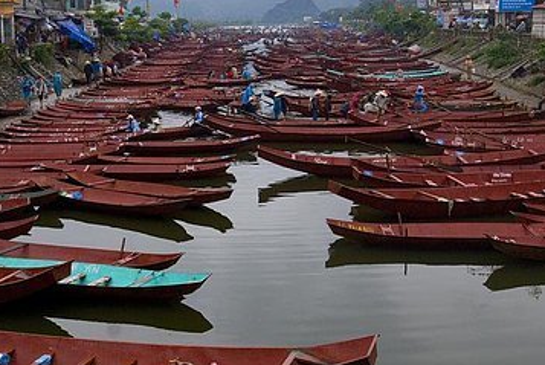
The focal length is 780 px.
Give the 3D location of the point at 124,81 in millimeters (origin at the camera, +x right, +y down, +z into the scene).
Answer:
(-8844, -6024, 46161)

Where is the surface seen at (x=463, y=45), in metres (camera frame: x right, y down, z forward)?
(14.46, -10.48, 60.81)

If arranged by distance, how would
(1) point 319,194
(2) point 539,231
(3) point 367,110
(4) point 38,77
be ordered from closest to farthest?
(2) point 539,231, (1) point 319,194, (3) point 367,110, (4) point 38,77

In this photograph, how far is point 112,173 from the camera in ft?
68.7

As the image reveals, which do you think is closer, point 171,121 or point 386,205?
point 386,205

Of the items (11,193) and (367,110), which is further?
(367,110)

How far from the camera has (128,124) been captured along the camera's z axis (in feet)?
93.5

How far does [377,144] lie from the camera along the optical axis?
28.4 m

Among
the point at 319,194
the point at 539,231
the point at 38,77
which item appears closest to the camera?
the point at 539,231

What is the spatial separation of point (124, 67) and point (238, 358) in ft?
171

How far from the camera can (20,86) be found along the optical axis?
38.5m

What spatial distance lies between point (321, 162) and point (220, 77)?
99.2 ft

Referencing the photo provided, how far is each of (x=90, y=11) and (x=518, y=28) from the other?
36.3 m

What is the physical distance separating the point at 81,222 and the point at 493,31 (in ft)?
140

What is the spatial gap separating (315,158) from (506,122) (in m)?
9.97

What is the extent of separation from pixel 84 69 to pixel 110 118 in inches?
785

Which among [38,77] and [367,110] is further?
[38,77]

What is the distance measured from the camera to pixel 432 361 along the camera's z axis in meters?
11.3

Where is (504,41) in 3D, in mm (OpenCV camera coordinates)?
(13867, -8451, 48148)

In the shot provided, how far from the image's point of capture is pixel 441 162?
21917 mm

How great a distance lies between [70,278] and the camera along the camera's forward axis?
1260 centimetres

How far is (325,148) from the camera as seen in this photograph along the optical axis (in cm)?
2827

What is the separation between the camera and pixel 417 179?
1961 centimetres
